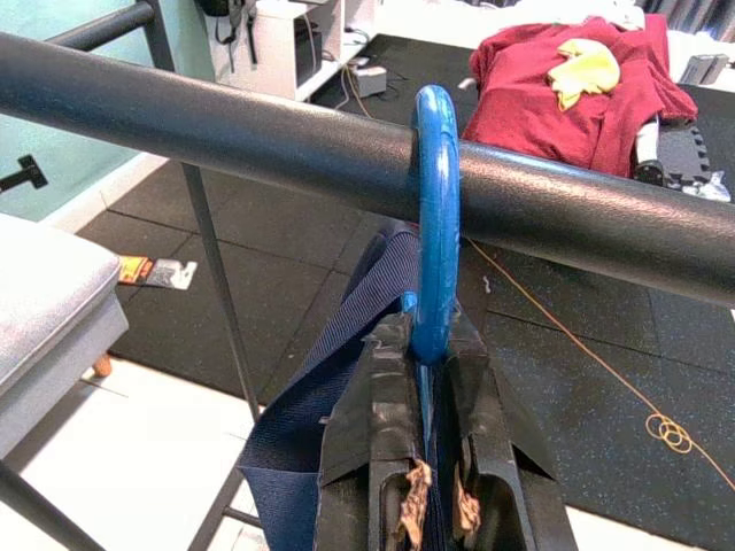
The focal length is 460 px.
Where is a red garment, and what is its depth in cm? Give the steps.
Location: (533, 113)
Opposite edges: (478, 106), (683, 92)
Apparent size = √((683 − 478)² + (106 − 92)²) = 205 px
Real size ≈ 55.2 cm
Depth = focal length × real size ÷ apparent size = 460 × 55.2 ÷ 205 = 123.9 cm
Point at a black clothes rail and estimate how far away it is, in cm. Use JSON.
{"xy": [207, 125], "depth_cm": 11.2}
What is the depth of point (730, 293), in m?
0.10
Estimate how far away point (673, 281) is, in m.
0.10
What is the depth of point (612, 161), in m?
1.07
